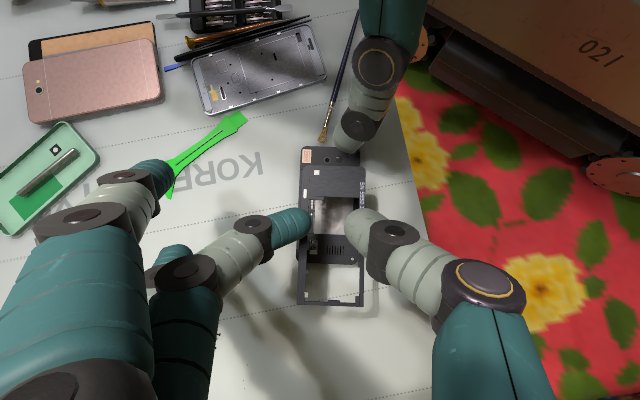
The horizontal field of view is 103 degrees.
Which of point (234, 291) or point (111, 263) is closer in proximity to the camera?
point (111, 263)

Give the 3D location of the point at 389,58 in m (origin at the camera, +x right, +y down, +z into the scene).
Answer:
(0.041, -0.083, 0.151)

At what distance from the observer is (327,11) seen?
28.6 cm

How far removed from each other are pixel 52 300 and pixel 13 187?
0.337 m

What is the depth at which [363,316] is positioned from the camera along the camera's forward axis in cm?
25.5

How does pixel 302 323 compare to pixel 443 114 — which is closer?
pixel 302 323

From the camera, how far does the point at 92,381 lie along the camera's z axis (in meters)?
0.047

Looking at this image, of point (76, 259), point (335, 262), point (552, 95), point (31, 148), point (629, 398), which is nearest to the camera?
point (76, 259)

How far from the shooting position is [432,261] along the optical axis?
0.136 m

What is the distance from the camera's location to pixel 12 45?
289 millimetres

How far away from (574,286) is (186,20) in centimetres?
76.7

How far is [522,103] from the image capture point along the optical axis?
0.429 m

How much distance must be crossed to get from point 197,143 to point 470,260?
266mm

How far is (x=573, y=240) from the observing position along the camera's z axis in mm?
501

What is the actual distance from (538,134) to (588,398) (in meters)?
0.496

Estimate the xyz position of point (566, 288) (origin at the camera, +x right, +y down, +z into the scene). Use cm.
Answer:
(47.4, 17.0, 49.3)

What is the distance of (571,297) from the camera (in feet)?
1.617

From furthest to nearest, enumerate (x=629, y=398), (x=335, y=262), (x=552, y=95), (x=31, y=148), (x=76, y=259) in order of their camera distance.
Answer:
1. (x=629, y=398)
2. (x=552, y=95)
3. (x=31, y=148)
4. (x=335, y=262)
5. (x=76, y=259)

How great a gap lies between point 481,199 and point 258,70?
0.474 metres

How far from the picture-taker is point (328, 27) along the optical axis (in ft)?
0.933

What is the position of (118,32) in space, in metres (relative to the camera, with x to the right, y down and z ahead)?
(-0.224, -0.186, 0.285)

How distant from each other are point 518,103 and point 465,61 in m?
0.116

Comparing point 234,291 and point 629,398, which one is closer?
point 234,291
